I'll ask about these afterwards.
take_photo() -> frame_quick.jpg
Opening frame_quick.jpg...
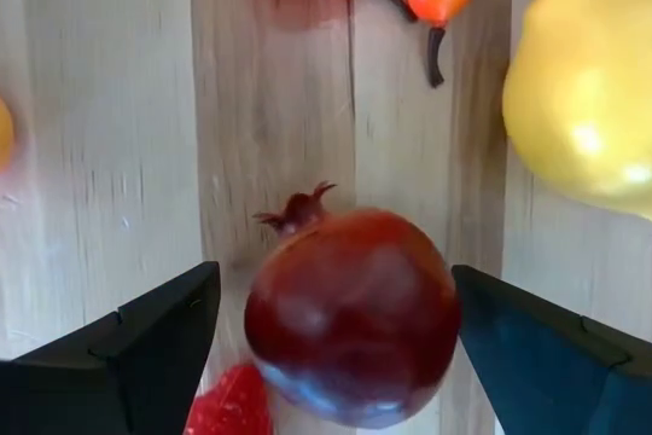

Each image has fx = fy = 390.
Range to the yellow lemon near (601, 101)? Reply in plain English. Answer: It's roughly 8 centimetres from the lens.
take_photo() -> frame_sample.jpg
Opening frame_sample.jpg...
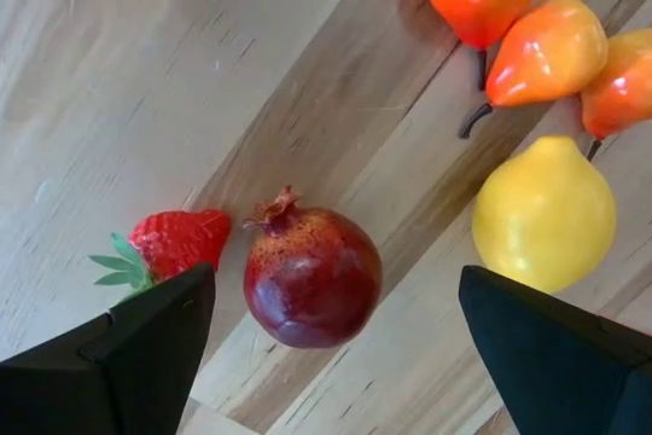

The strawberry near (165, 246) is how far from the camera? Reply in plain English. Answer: Roughly 13 centimetres from the viewpoint.
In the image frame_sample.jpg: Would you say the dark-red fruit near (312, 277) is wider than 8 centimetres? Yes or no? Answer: No
